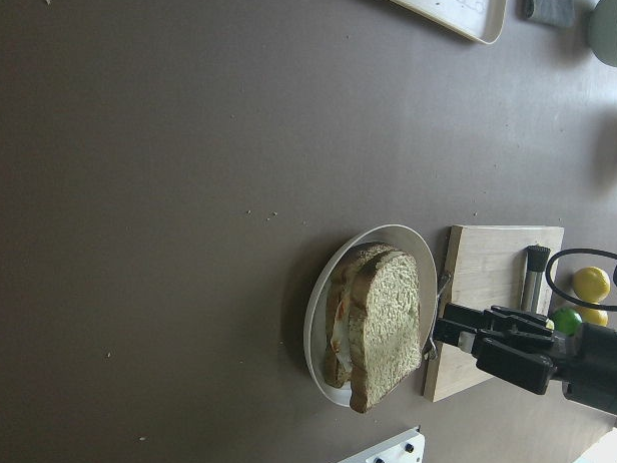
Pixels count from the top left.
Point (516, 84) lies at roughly 64 cm from the camera.
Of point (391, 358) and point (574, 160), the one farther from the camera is point (574, 160).
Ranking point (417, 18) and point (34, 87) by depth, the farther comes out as point (417, 18).
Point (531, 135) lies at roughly 70 cm from the camera.
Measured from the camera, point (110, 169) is 31 cm away.
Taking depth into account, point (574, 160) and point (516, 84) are 27 cm apart.
